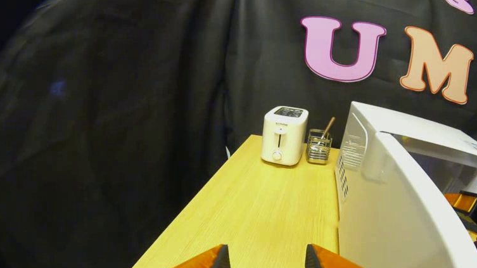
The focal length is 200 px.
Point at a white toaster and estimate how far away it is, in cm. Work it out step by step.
Location: (285, 118)
Edges: (262, 133), (304, 138)
Size in pixels = √((304 - 262)² + (138 - 133)²) = 42 px
Real size ≈ 12.6 cm
Depth = focal length × real size / size in pixels = 200 × 12.6 / 42 = 60.0 cm
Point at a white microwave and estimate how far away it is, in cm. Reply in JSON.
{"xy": [409, 161], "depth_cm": 20.4}
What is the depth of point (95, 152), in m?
0.339
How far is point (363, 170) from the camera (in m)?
0.323
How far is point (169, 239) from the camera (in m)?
0.311
